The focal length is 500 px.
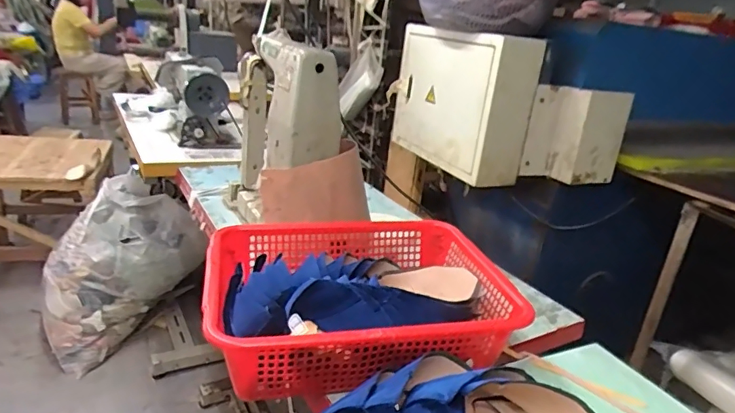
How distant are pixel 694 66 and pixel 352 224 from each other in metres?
1.42

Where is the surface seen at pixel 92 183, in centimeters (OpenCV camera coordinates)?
(-100.8, -8.3, 184.8)

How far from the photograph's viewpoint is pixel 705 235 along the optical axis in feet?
5.21

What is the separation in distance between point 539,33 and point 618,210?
546 millimetres

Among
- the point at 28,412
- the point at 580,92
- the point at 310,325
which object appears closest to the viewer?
the point at 310,325

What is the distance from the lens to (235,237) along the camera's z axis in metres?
0.81

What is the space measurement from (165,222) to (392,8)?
1429mm

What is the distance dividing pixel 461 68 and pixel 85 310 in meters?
1.36

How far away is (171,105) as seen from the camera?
160.3 centimetres

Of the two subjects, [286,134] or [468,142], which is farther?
[468,142]

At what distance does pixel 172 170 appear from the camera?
53.65 inches

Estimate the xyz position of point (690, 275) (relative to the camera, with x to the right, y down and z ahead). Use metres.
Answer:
(1.063, 0.227, 1.658)

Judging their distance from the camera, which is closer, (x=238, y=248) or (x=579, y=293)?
(x=238, y=248)

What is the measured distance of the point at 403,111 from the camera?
5.219ft

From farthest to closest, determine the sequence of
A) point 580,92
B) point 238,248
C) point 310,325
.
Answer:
point 580,92 → point 238,248 → point 310,325

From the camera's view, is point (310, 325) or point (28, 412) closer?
point (310, 325)

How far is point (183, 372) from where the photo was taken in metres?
1.62

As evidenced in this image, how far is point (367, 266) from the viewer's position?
2.572 feet

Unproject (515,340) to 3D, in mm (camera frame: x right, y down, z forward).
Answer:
(231, 210, 788)

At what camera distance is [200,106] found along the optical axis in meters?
1.51

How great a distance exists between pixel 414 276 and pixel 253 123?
49.7 cm

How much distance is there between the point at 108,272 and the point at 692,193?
1.71 metres

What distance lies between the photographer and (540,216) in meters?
1.41
